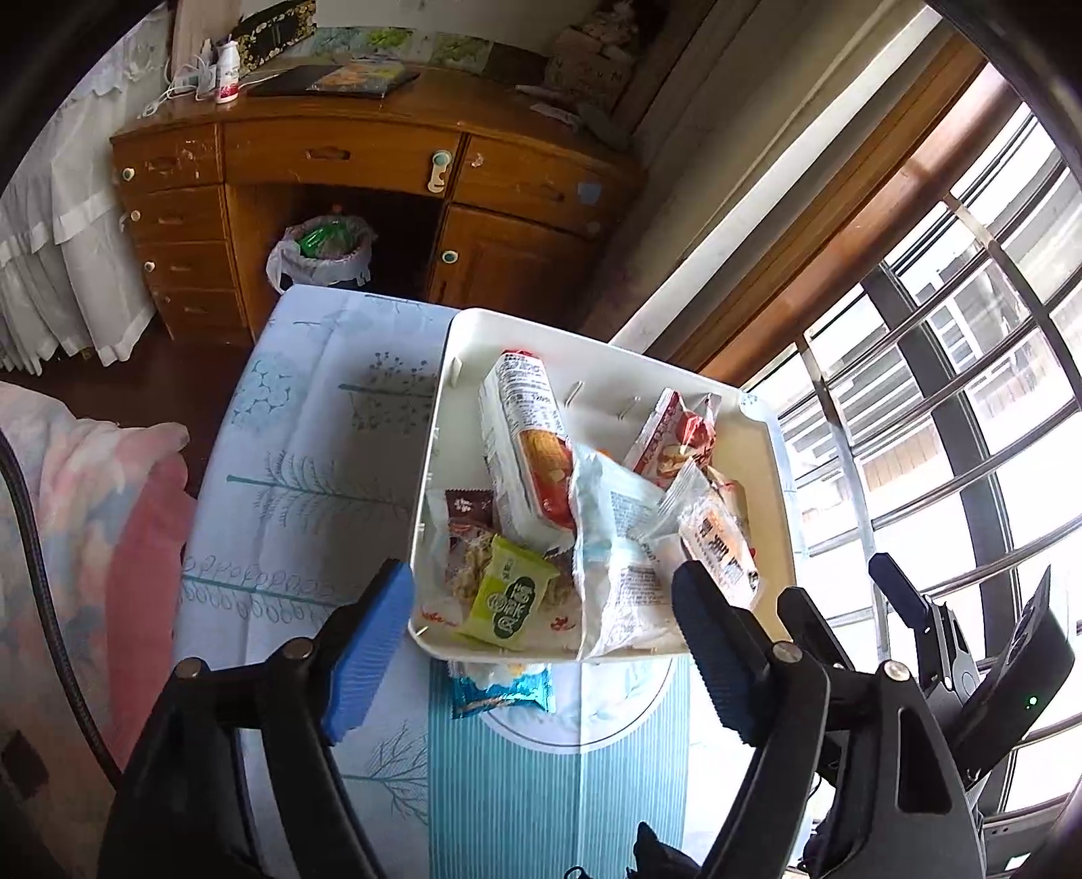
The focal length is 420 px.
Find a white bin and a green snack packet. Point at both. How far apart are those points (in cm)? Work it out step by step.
White bin: at (606, 413), depth ≈ 40.8 cm
Green snack packet: at (516, 578), depth ≈ 25.2 cm
Gap across the image ≈ 14.5 cm
Depth gap = 40.8 − 25.2 = 15.6 cm
Straight-line distance = √(gap across the image² + depth gap²) = √(14.5² + 15.6²) = 21.3 cm
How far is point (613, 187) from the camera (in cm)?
64.3
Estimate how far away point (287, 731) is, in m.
0.051
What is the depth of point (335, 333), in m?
0.346
